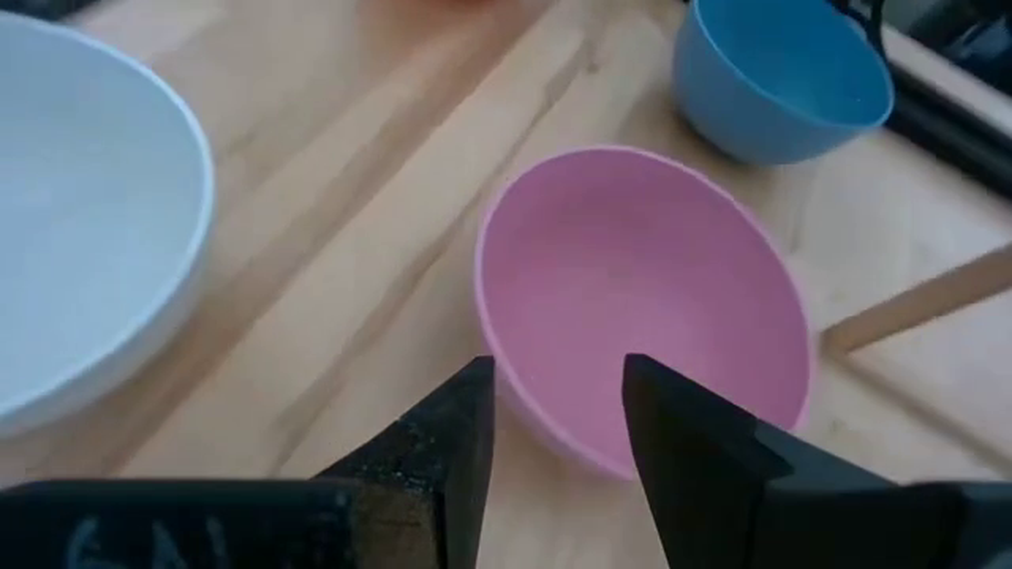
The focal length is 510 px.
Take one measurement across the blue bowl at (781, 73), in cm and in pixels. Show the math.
Actual size ~ 14.2 cm
Opposite edges: (674, 82), (891, 82)
Size in the image = 891 - 674 = 217 px
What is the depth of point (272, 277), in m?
0.236
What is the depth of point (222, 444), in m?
0.199
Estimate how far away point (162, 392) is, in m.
0.201
